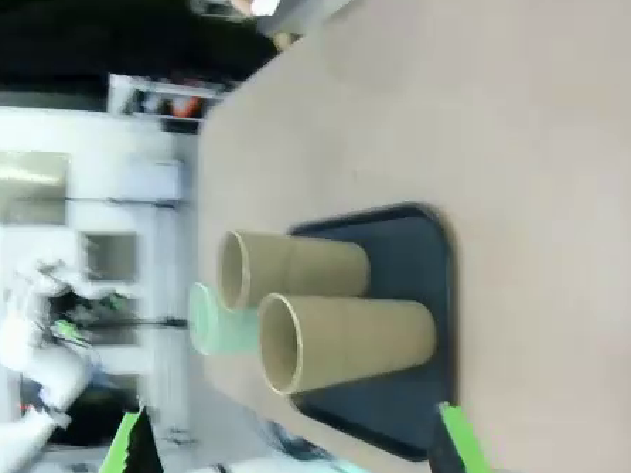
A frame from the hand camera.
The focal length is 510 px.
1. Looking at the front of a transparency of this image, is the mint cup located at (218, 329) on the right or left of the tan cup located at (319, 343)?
Left
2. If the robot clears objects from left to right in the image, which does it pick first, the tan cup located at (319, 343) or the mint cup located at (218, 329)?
The mint cup
